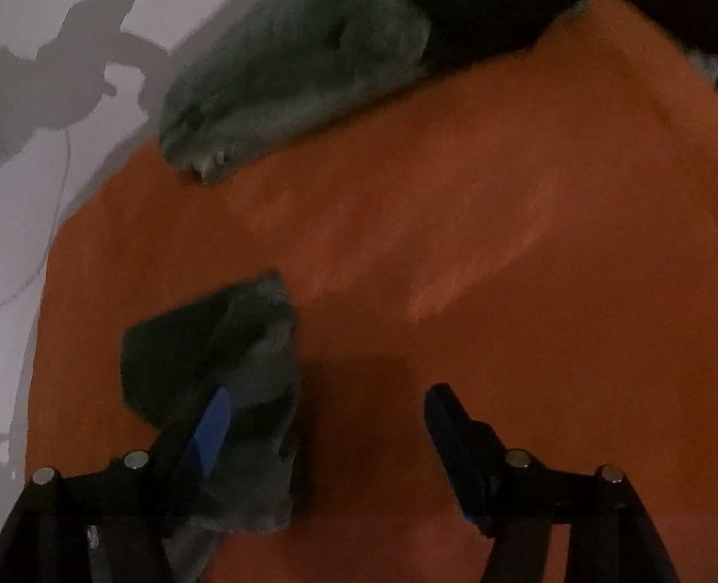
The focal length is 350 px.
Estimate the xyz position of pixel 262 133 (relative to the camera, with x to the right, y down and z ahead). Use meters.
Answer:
(-0.119, -0.202, 0.400)

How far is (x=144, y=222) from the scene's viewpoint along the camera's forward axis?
21.52 inches

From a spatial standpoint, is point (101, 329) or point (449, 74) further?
point (101, 329)

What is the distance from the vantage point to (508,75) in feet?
0.984

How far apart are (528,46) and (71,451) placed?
98.2cm

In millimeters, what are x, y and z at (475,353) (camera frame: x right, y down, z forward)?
(83, 43, 237)

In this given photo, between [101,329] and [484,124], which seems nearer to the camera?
[484,124]

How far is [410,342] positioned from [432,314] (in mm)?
26

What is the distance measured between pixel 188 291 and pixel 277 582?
0.347 metres

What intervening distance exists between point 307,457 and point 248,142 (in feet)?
1.241

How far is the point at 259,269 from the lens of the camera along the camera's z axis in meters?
0.353

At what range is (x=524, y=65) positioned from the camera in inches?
11.64

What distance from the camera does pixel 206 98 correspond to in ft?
1.298

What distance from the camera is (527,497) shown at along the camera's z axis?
0.229 feet

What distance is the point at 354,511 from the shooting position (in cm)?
22.5

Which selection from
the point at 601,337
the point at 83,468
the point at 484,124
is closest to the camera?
the point at 601,337

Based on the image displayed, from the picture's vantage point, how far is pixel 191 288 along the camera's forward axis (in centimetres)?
40.2

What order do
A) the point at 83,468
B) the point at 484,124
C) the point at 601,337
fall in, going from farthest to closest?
the point at 83,468
the point at 484,124
the point at 601,337

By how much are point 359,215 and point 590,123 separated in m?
0.245

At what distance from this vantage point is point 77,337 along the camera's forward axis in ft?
1.849

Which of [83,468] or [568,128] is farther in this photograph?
[83,468]

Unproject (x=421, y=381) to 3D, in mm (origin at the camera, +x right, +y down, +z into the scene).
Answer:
(45, 65, 245)

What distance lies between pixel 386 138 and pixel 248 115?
0.187 metres
